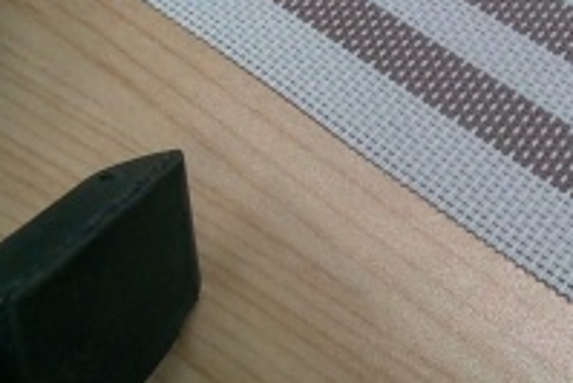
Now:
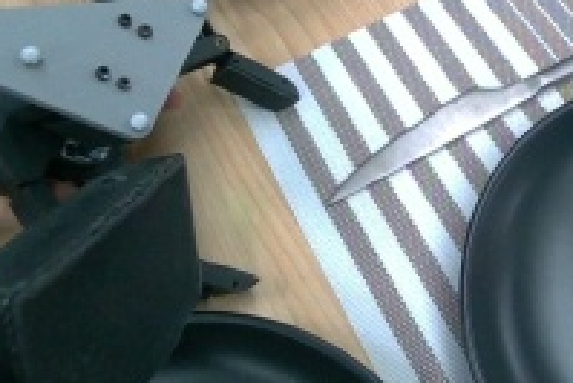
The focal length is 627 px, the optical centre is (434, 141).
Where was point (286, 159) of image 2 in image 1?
out of view
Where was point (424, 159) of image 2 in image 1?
out of view
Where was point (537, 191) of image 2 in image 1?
out of view
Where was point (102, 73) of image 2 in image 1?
out of view
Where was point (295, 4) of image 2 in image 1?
out of view
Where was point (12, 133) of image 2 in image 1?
out of view
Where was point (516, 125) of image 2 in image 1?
out of view
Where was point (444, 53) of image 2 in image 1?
out of view
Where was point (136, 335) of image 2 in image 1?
on the gripper
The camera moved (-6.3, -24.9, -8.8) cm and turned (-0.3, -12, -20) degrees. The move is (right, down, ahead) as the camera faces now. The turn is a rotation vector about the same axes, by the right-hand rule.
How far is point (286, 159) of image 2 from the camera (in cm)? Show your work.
In image 1: out of view, so can't triangulate
Depth by eye ≈ 32.1 cm
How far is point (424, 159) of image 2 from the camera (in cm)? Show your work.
In image 1: out of view, so can't triangulate
Depth by eye ≈ 31.8 cm
